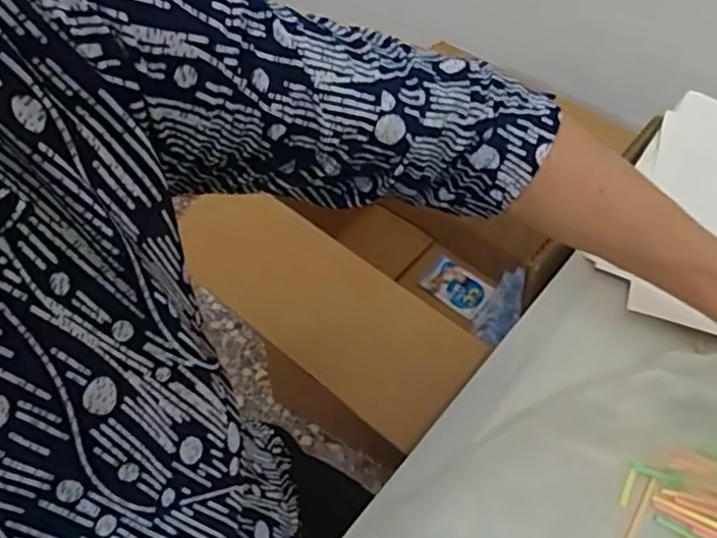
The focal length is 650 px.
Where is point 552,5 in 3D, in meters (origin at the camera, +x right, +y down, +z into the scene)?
(0.330, -0.447, 1.106)

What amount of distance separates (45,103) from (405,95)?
16.9 cm

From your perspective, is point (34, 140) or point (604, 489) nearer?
point (34, 140)

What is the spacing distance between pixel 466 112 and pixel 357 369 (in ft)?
1.078

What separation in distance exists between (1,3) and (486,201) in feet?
0.845

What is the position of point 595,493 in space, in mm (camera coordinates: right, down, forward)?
(151, 143, 415)

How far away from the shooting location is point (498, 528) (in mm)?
405

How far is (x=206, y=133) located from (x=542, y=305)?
1.088 ft

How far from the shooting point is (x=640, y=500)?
409 millimetres

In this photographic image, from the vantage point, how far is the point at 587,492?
1.364 ft

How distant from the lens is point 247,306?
0.635 metres

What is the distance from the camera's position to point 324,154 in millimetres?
309

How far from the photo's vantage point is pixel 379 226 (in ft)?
3.489

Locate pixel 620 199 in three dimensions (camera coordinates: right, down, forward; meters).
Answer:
(0.138, -0.037, 0.342)

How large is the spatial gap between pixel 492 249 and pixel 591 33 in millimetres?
398

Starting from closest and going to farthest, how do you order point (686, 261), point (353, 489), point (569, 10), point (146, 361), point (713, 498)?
point (146, 361), point (686, 261), point (713, 498), point (353, 489), point (569, 10)

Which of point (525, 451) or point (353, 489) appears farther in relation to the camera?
point (353, 489)

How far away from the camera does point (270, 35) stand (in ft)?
0.873

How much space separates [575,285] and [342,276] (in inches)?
8.93

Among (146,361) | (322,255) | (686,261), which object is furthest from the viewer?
(322,255)

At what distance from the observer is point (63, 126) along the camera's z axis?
215 mm

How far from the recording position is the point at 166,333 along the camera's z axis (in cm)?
28.0

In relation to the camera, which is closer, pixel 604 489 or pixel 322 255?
pixel 604 489
